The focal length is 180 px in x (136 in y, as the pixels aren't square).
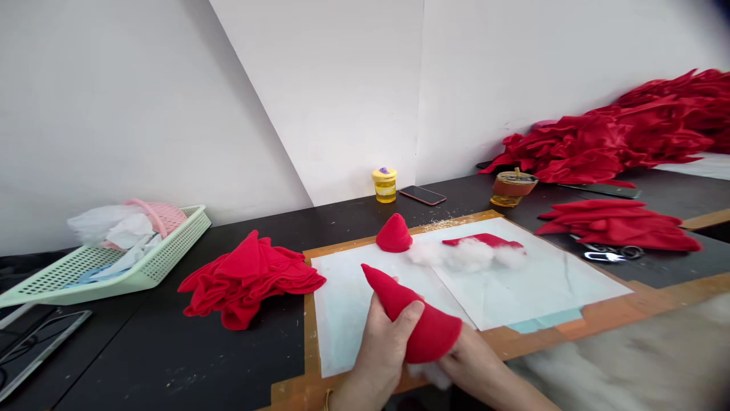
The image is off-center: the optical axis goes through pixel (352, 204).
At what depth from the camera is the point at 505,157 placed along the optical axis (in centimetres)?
71.8

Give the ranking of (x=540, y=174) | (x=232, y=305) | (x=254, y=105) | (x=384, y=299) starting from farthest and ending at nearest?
1. (x=540, y=174)
2. (x=254, y=105)
3. (x=232, y=305)
4. (x=384, y=299)

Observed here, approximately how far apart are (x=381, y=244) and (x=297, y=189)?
401 mm

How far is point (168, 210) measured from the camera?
538mm

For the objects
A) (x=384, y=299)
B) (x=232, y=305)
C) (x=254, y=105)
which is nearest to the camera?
(x=384, y=299)

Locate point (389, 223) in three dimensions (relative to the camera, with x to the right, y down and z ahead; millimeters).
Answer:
(81, 55, 393)

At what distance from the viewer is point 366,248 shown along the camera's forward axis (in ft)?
1.515

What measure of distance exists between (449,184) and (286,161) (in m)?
0.636

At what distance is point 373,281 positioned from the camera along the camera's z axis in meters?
0.276

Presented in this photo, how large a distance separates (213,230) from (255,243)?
16.85 inches

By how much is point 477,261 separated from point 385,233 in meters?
0.195

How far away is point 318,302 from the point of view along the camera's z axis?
0.355 meters

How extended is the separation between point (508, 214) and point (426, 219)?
0.228 metres

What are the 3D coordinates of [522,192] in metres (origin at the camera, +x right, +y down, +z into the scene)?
(0.474, -0.047, 0.498)

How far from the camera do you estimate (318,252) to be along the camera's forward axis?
48.2cm

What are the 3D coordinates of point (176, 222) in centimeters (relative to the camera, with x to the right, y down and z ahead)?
(-53.0, 7.0, 53.8)

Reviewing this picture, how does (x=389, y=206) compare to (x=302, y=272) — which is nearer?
(x=302, y=272)

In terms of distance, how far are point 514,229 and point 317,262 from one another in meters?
0.508

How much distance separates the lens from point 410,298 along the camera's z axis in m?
0.255

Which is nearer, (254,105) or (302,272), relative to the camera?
(302,272)

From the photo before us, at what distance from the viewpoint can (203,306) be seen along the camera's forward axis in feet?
0.992

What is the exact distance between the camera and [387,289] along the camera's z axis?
0.263 meters
